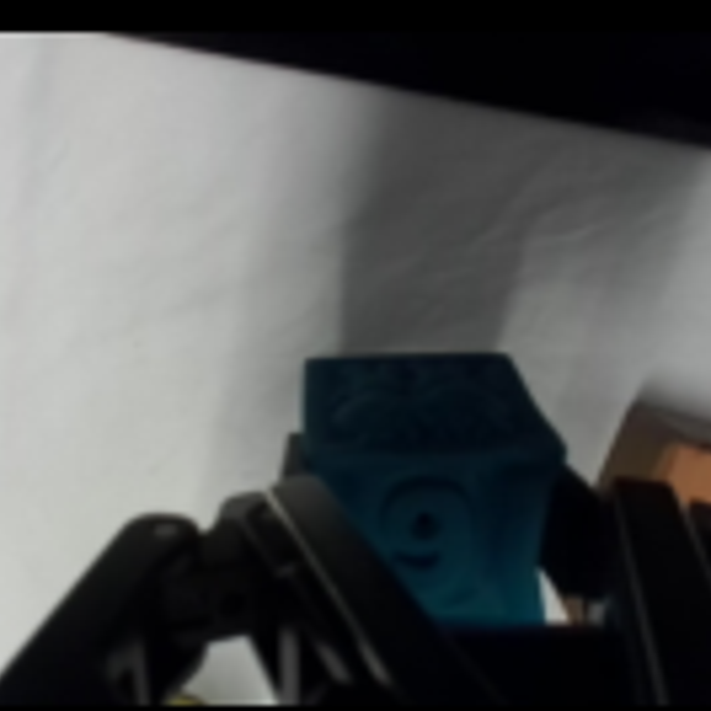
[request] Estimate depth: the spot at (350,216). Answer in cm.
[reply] 24.7
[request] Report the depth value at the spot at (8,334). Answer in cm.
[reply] 25.4
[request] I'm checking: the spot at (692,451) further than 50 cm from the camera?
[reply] No
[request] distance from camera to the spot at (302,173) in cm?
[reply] 24.4
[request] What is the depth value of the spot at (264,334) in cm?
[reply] 25.6
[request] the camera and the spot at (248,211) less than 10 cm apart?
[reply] No
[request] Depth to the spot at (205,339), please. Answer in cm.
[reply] 25.6
